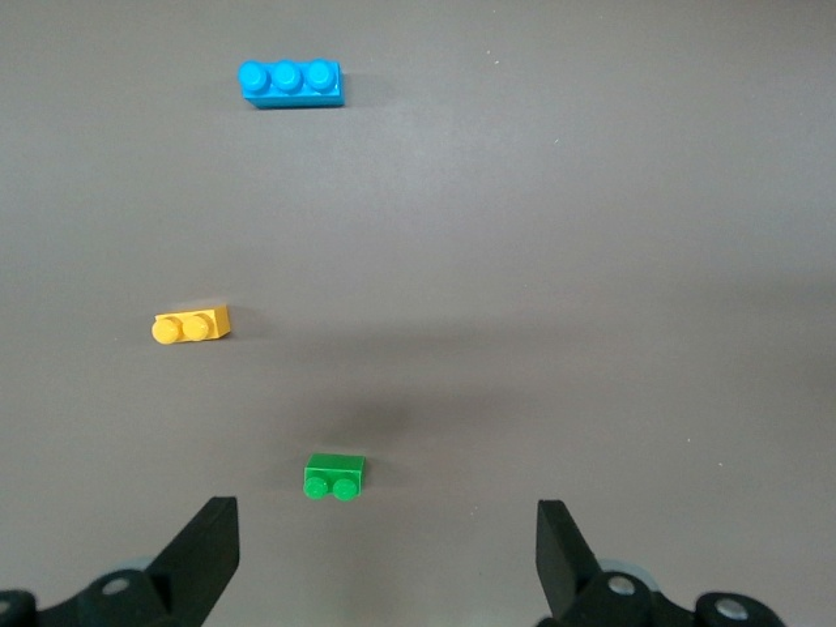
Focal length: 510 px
### Sideways, where's the yellow block compared to the fingertips?
It's 21.8cm to the left.

### Find: distance between gripper tips and the green brick @ (335, 476).
42.2cm in a straight line.

### Along the gripper's pointing direction, how far is the fingertip plane from the blue brick @ (285, 84)?
About 33.9cm.

### Before approaching the blue brick @ (285, 84), how far must I move horizontally and vertically to be lined up?
Roughly 12.1cm to the left and 25.8cm up.

